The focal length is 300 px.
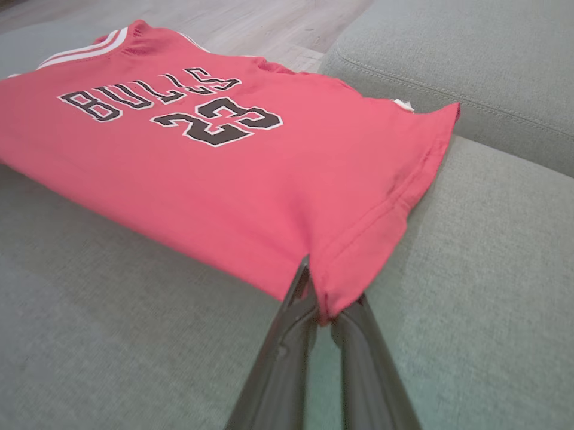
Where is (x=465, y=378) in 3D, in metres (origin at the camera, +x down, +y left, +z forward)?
(0.088, -0.095, 0.140)

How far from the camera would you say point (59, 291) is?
18.7 cm

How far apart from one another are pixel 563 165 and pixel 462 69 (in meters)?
0.185

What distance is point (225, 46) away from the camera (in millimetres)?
1163

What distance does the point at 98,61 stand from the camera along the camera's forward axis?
31.7cm

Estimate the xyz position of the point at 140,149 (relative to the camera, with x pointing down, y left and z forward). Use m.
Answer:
(-0.044, 0.099, 0.215)

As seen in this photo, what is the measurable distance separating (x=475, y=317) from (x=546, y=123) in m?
0.338

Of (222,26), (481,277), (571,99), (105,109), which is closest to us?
(481,277)

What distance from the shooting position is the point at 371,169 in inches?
7.74

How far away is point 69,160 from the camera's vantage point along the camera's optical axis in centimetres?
20.2

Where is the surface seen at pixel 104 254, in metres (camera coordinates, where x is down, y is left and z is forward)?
(0.026, 0.116, 0.199)

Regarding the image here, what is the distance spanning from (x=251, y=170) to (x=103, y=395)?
0.149m

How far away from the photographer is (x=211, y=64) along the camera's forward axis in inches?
13.50

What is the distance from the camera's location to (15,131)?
22.6cm

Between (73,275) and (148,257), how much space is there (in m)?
0.046

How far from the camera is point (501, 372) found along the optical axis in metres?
0.140

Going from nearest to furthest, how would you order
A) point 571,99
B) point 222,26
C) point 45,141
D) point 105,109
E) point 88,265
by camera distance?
point 88,265 < point 45,141 < point 105,109 < point 571,99 < point 222,26

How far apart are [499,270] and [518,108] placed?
297 mm

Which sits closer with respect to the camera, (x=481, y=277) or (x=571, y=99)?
(x=481, y=277)

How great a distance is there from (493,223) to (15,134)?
34.8cm

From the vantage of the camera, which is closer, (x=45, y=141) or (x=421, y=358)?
(x=421, y=358)

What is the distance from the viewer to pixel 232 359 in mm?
155
